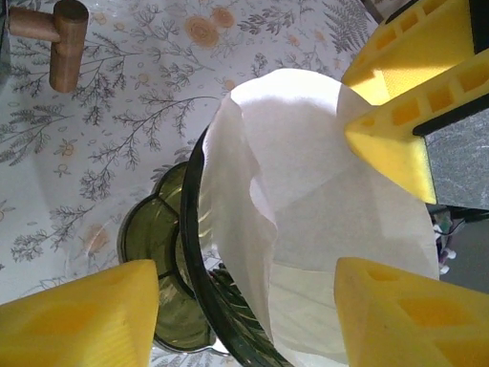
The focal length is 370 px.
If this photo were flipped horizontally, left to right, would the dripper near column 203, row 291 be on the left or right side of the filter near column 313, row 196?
right

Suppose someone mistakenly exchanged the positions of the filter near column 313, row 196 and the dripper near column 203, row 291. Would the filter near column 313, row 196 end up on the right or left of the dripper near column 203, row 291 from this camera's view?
left

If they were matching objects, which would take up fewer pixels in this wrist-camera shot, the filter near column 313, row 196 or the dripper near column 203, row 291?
the filter

